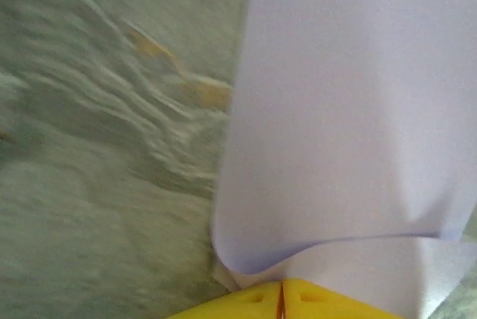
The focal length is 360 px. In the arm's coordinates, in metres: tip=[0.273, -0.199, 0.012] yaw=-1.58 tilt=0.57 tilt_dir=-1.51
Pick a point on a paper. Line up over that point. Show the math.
Paper: at (392, 53)
Going straight down, the gripper lands at: (276, 297)
Gap right in the image ≈ 0.030 m
Gap up in the image ≈ 0.059 m
Image right, in the arm's axes = (cos(yaw), sin(yaw)) = (cos(-1.58), sin(-1.58)) = (-0.009, -1.000)
Image up, in the arm's axes = (-sin(yaw), cos(yaw)) = (1.000, -0.009)
Move = gap right × image right + gap up × image up = 0.030 × (-0.009, -1.000) + 0.059 × (1.000, -0.009) = (0.059, -0.031) m
Target = tip + move = (0.273, -0.199) + (0.059, -0.031) = (0.332, -0.230) m
Length of the move = √(0.059² + (-0.031)²) = 0.067 m
Already lined up (within 0.02 m)? 0.067 ≥ 0.02, so no
